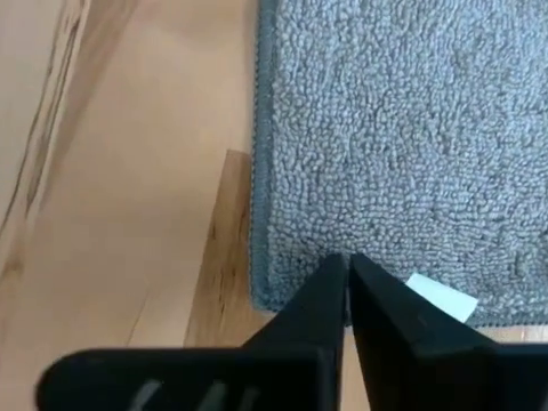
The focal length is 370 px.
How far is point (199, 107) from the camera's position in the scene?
10.9 centimetres

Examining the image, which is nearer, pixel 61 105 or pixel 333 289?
pixel 333 289

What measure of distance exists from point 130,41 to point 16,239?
6.1 centimetres

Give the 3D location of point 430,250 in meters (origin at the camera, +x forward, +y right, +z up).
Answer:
(0.104, 0.046, -0.013)

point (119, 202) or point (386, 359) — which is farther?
point (119, 202)

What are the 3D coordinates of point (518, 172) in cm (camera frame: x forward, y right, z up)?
(10.5, 7.5, 1.0)

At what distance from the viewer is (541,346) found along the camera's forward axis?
0.110 feet

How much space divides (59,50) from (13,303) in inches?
2.68

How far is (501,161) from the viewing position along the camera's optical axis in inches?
4.13

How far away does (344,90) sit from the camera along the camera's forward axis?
0.342ft

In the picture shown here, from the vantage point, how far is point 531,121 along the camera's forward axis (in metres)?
0.105

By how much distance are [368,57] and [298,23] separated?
22 millimetres

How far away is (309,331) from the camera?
62 millimetres

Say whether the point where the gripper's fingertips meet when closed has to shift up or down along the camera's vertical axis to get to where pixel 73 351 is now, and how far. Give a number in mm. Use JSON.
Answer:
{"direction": "down", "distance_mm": 20}

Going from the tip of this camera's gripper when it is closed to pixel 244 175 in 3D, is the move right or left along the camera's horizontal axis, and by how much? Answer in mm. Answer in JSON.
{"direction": "left", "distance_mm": 30}

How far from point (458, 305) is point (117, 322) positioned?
3.82 inches

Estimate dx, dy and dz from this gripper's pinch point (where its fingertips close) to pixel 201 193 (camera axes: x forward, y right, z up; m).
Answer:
(0.001, -0.043, 0.022)

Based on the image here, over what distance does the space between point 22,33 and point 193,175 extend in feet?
0.186

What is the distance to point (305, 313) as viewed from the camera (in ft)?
0.225

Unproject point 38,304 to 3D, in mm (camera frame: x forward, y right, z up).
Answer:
(104, -62, -26)

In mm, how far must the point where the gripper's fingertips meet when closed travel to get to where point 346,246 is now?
8

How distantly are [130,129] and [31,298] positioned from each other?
0.052 metres

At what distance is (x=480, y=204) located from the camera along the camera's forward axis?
0.104 metres

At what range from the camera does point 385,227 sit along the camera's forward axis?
4.07 inches
